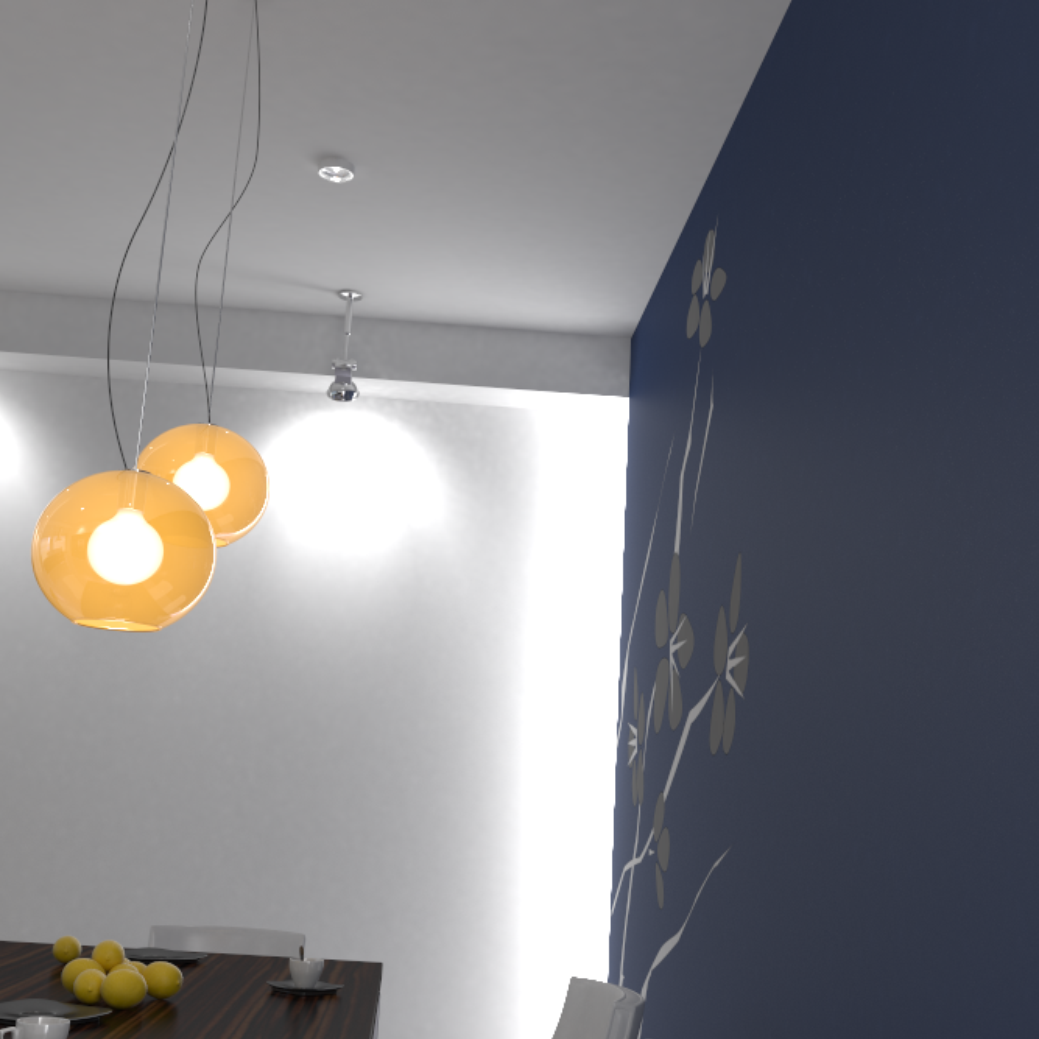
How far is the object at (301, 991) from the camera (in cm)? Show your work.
Edges: (268, 986), (341, 989)
Actual size ~ 17.0 cm
Apparent size = sqrt((341 - 268)**2 + (989 - 986)**2) = 73 px
Focal length ~ 1380 px
Depth = focal length * actual size / apparent size = 1380 * 17.0 / 73 = 321.4 cm
